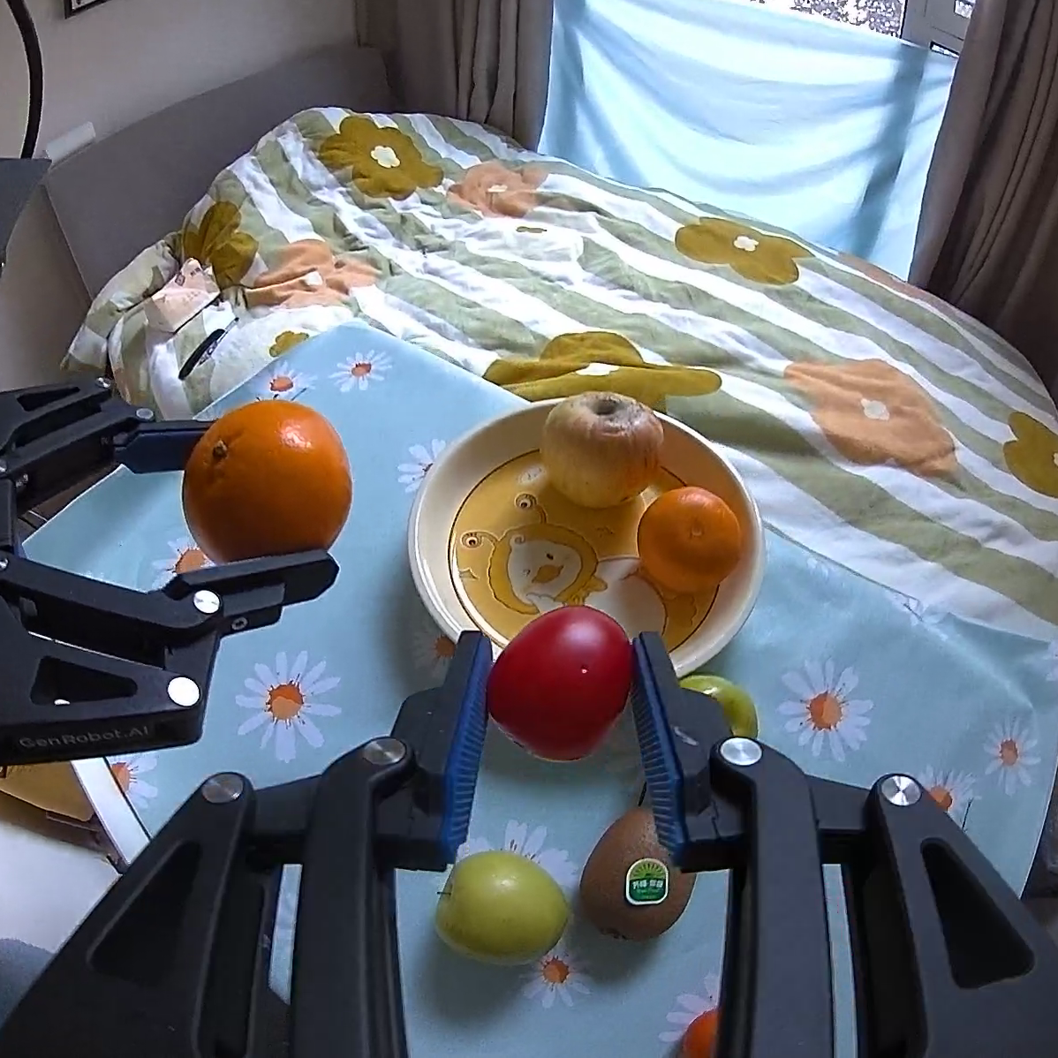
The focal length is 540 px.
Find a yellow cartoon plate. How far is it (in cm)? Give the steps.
Position in the image: (498, 549)
Edge pixels: (413, 507), (763, 558)
Span in the image = √((763 − 413)² + (558 − 507)²) = 354 px
Physical span ≈ 19.8 cm
Depth = focal length × physical span ÷ span in the image = 540 × 19.8 ÷ 354 = 30.2 cm
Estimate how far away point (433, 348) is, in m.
0.756
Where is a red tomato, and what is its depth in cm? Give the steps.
Position in the image: (556, 692)
Edge pixels: (517, 741), (611, 618)
Span in the image = √((611 − 517)² + (741 − 618)²) = 155 px
Physical span ≈ 3.3 cm
Depth = focal length × physical span ÷ span in the image = 540 × 3.3 ÷ 155 = 11.5 cm
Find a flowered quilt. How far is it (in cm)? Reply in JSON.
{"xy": [890, 434], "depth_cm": 64.8}
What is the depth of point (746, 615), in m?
0.261
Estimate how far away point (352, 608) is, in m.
0.298
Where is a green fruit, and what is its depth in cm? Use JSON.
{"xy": [502, 912], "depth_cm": 16.6}
